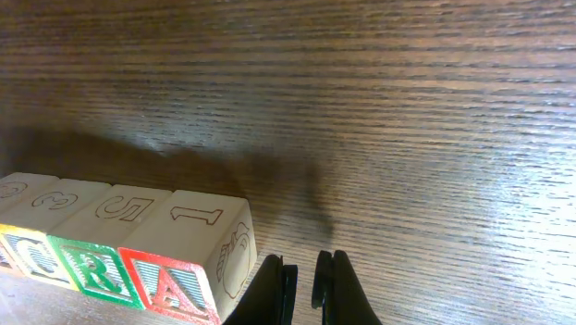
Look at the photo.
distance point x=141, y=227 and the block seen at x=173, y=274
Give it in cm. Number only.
1.9
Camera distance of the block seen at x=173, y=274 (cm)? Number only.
8.7
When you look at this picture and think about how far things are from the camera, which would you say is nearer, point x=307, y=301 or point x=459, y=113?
point x=459, y=113
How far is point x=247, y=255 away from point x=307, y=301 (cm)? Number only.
3.5
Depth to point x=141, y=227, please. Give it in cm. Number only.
9.5
